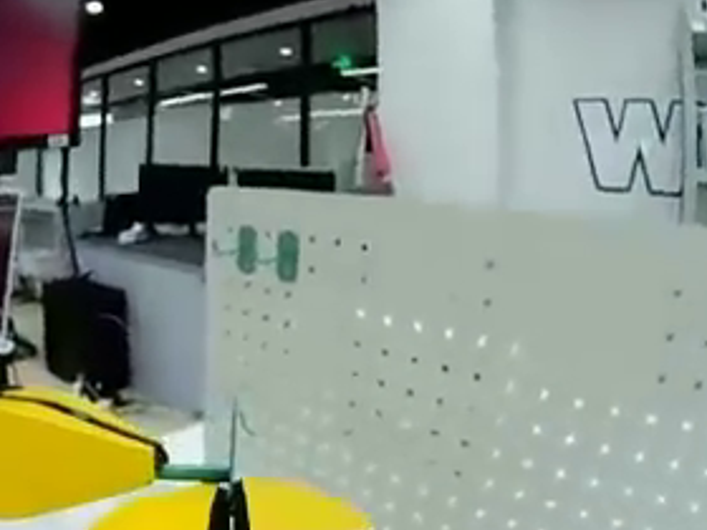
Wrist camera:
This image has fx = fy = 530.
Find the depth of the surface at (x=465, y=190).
8.6 feet
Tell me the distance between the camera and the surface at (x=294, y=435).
1.5 feet
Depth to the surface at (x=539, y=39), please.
8.3 feet
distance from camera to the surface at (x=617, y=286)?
1.0 feet
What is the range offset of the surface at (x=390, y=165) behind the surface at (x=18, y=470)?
8.9 feet
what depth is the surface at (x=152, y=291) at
7.9 feet
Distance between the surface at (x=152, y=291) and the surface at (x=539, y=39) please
7.8 feet
